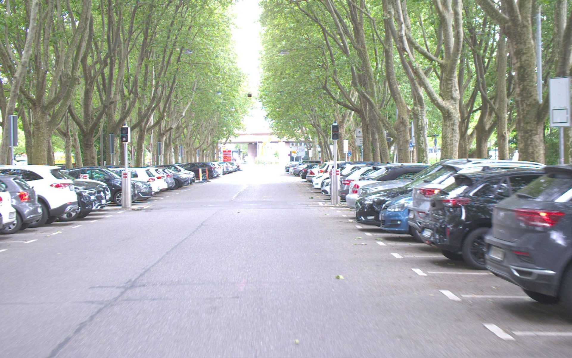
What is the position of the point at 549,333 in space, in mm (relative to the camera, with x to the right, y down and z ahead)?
(2374, 1404, 9144)

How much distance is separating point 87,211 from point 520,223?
19.4 metres

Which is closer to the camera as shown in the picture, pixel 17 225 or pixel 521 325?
pixel 521 325

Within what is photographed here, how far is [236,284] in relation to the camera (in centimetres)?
1284

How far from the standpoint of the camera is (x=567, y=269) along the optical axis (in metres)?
9.36

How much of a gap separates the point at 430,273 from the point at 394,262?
1.53 meters

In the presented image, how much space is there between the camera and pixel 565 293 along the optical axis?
952 cm

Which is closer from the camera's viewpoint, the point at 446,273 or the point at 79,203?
the point at 446,273

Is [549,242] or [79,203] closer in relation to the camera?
[549,242]

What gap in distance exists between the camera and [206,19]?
251ft

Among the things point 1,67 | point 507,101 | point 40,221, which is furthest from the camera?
point 1,67

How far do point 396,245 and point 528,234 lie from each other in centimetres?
897

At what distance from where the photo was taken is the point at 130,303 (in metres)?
11.1

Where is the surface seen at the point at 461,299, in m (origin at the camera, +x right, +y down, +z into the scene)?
(1.98, 1.37, 11.35)

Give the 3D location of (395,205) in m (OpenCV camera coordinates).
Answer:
(2.18, 0.58, 19.91)

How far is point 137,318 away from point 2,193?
35.8 feet

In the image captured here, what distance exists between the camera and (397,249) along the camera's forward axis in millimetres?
17831

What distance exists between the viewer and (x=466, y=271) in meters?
14.4

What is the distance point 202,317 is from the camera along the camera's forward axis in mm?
9930

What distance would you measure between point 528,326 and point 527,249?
71 centimetres

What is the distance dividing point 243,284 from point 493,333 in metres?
4.41

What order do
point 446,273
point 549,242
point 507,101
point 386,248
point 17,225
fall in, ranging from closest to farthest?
point 549,242 < point 446,273 < point 386,248 < point 17,225 < point 507,101

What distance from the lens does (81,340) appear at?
8.80 m
